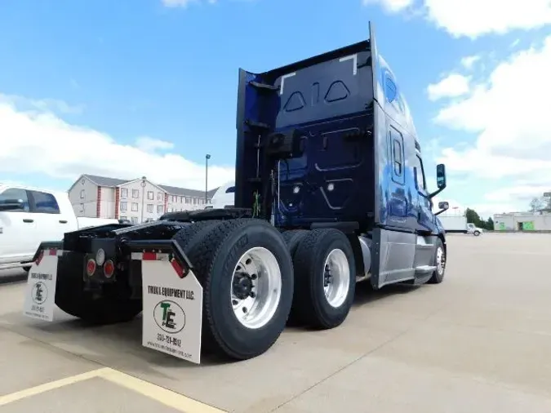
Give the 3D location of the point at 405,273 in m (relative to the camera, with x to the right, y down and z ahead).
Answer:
(1.94, 0.99, 6.38)

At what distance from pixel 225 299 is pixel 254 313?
0.58m

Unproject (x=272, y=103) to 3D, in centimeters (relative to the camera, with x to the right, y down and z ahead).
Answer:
(-5, -164, 680)

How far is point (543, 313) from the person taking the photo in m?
5.71

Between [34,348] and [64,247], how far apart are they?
0.94 m

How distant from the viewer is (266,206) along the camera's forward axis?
6633 mm

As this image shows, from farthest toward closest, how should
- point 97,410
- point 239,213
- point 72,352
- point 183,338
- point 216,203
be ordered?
point 216,203 → point 239,213 → point 72,352 → point 183,338 → point 97,410

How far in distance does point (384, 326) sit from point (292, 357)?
1.70 metres

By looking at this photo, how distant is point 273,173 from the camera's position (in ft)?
21.9

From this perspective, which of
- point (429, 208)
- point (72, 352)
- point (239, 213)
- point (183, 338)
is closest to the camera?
point (183, 338)

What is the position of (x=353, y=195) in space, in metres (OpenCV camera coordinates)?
(1.10, -0.16, 6.07)

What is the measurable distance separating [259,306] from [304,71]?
13.6 ft

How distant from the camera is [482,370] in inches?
133

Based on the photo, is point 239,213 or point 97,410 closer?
point 97,410

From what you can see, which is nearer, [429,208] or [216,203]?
[429,208]

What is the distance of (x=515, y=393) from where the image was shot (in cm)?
292

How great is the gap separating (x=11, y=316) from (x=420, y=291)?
6.45 m

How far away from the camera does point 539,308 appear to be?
20.1 feet

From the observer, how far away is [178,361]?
345cm

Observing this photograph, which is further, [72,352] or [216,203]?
[216,203]

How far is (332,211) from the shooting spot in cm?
621

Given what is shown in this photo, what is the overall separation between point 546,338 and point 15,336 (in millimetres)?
5373

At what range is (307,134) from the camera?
653 cm
